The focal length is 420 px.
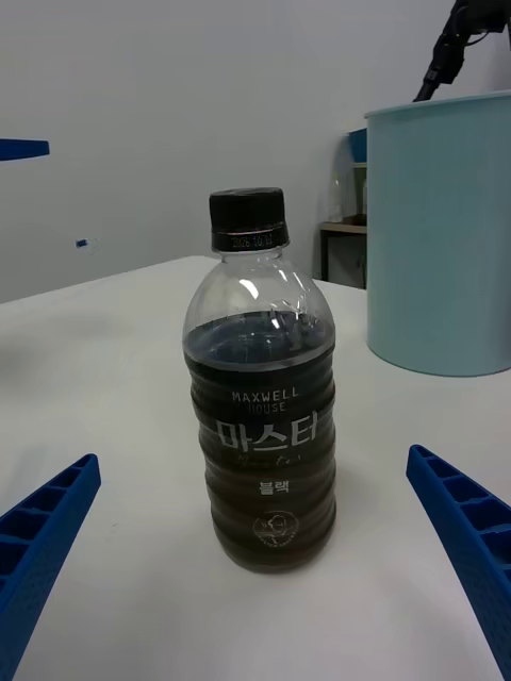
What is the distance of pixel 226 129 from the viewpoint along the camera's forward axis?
148.2 centimetres

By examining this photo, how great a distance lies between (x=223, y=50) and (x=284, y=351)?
5.190ft

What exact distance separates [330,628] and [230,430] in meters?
0.101

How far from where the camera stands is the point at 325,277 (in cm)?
203.3

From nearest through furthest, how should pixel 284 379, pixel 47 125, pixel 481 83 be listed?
pixel 284 379 < pixel 47 125 < pixel 481 83

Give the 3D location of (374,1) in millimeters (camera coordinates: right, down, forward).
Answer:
(527, -1465, 1765)

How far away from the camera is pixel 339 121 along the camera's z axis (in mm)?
1821

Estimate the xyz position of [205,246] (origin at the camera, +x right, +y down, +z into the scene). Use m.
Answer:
(-0.168, -0.365, 1.566)

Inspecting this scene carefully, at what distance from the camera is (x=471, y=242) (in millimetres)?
324

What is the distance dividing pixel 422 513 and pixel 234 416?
5.55 inches

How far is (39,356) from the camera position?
495 mm

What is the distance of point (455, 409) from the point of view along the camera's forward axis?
0.329m

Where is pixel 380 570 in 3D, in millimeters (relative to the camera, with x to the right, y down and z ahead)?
(65, 114, 208)

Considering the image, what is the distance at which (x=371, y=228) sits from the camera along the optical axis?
39.1cm

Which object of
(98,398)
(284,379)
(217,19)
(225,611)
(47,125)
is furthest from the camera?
(217,19)

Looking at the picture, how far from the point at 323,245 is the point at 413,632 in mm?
1906

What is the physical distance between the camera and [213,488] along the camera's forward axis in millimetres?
205

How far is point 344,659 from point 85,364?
383 millimetres

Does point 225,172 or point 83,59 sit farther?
point 225,172

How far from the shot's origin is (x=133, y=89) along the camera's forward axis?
1237 mm

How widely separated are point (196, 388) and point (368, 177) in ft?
0.949

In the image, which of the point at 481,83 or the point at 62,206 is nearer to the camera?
the point at 62,206

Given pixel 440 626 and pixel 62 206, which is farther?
pixel 62 206
